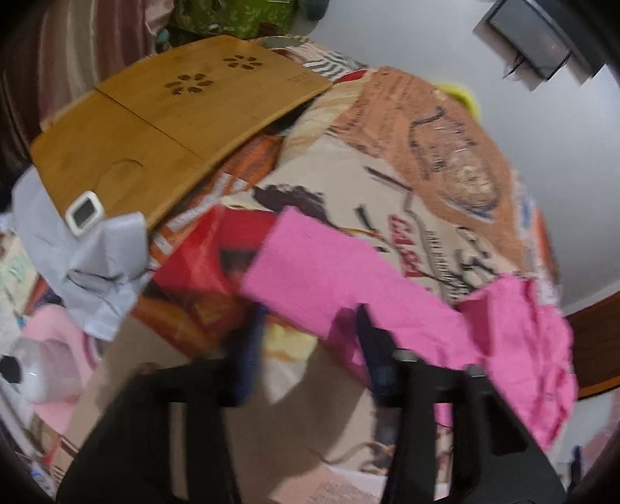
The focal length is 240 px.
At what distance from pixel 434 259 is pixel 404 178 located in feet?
0.39

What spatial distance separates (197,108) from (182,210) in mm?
154

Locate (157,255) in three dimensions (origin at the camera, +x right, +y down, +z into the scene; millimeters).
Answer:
(-165, 5, 221)

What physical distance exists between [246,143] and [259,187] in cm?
14.8

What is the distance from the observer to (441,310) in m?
0.17

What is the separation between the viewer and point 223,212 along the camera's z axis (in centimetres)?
14.2

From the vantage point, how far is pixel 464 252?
269mm

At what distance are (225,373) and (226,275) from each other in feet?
0.20

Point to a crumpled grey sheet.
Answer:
(89, 271)

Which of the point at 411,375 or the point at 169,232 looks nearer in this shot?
the point at 411,375

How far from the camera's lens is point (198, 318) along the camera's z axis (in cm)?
10.7

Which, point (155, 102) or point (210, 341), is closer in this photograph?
point (210, 341)

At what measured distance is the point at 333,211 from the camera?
0.22 m

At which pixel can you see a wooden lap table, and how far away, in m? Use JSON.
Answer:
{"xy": [174, 116], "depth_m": 0.246}

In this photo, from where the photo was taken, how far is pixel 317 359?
0.12 m

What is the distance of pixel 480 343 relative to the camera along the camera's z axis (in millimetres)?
151

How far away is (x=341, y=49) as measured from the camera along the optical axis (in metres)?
0.96

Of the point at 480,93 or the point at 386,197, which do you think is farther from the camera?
the point at 480,93

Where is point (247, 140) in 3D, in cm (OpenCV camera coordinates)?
(-8.4, -14.7, 28.7)
